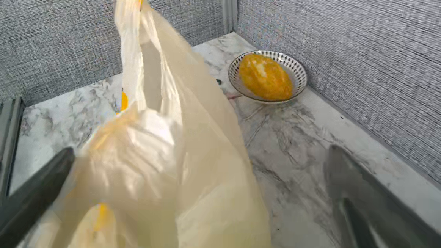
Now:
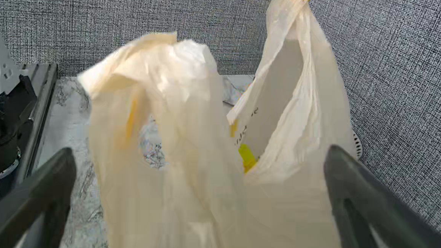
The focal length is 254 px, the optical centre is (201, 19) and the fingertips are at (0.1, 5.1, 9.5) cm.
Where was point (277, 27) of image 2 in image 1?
[128, 36]
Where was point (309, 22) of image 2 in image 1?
[153, 22]
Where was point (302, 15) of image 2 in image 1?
[145, 18]
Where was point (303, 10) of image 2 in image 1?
[144, 14]
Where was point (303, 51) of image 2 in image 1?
[156, 45]
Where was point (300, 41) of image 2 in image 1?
[152, 39]
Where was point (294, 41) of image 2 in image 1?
[148, 41]
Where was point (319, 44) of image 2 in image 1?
[170, 35]
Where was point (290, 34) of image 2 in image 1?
[143, 37]
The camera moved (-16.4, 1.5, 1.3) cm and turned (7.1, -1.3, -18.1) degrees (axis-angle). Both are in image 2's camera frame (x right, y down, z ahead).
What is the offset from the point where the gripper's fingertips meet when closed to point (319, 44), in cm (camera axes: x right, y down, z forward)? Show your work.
Match in image 1: (170, 35)
Lens distortion: small
Without the rotation = (170, 35) rotated by (-7.1, 1.3, 18.1) degrees = (167, 57)
Shift in x = 167 - 319 = -152 px
Pixels from centre = 167 - 201 = -34 px
Depth = (focal length × move right - pixels from centre × move ahead) / shift = (254 × (-16.4) - (-34) × 1.3) / (-152) = (-4165.6 - (-44.2)) / (-152) = -4121.4 / (-152) = 27.1 cm
Right of the camera ≈ 12.7 cm
Down from the camera ≈ 2.5 cm
From the fingertips = (right, down, depth) - fingertips = (12.7, 2.5, 27.1) - (0.1, 5.1, 9.5) = (12.6, -2.6, 17.6) cm
Between the fingers? no
